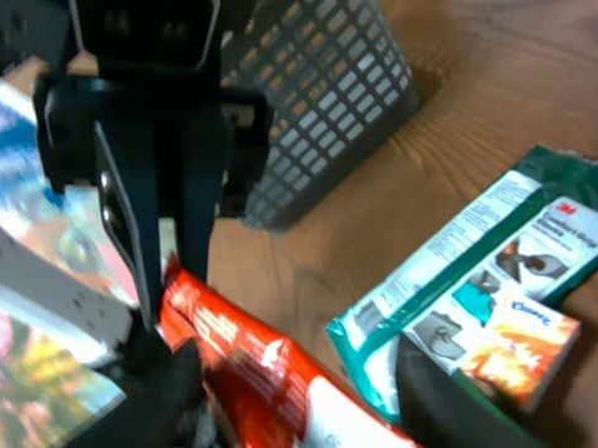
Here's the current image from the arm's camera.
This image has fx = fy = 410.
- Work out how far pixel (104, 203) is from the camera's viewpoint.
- Looking through the camera, pixel (104, 203) is about 17.6cm away.
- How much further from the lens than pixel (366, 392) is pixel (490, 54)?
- The offset in depth of pixel (490, 54) relative to pixel (366, 392) is 18.7cm.
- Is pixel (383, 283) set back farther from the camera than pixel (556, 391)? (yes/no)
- yes
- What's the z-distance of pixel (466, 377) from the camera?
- From the lens, pixel (466, 377) is about 30.0cm away.
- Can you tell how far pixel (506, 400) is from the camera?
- Relative to the camera, pixel (506, 400) sits at a depth of 28.5cm.
